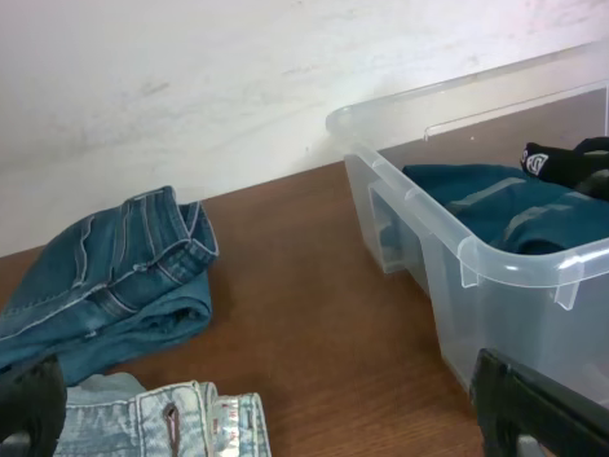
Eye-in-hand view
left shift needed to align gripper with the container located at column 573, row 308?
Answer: No
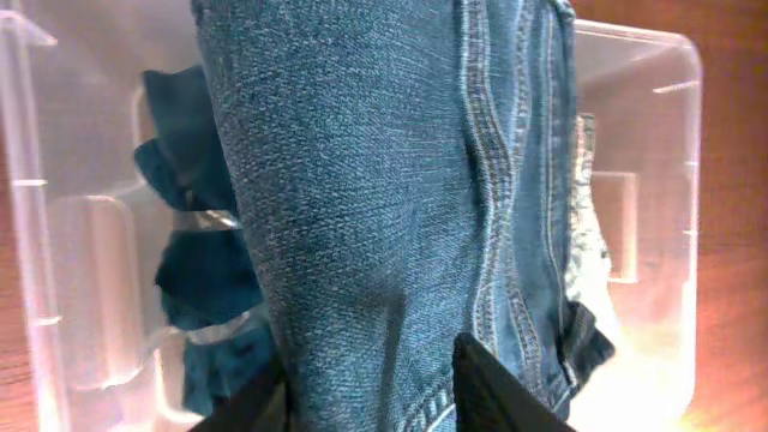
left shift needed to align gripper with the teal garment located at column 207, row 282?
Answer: Yes
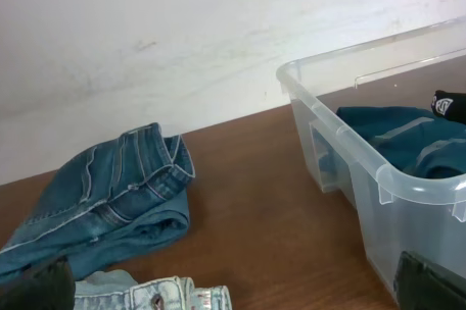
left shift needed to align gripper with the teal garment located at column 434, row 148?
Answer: No
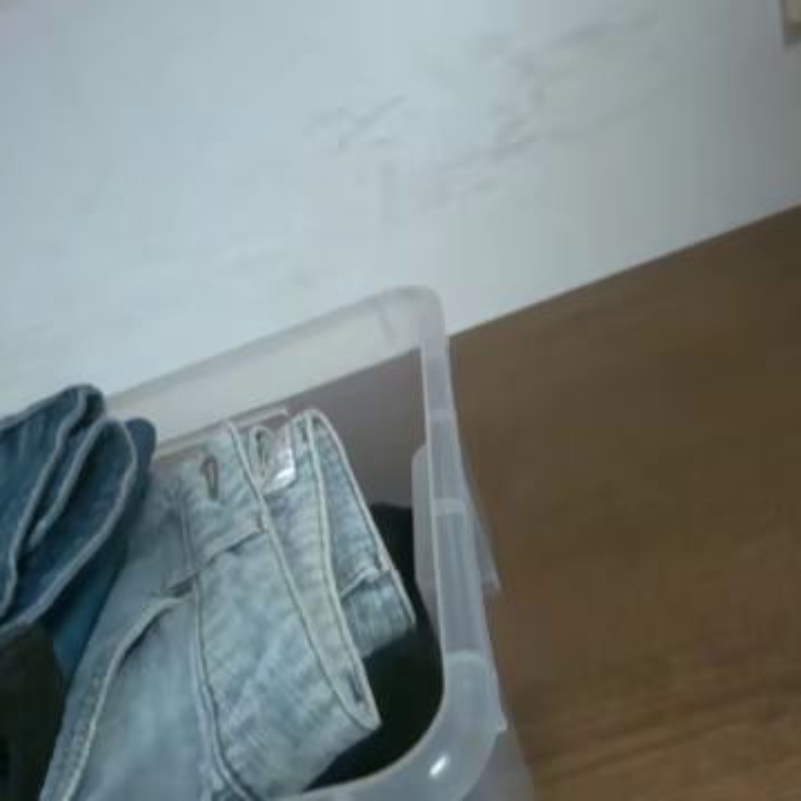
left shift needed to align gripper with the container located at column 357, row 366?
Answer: Yes
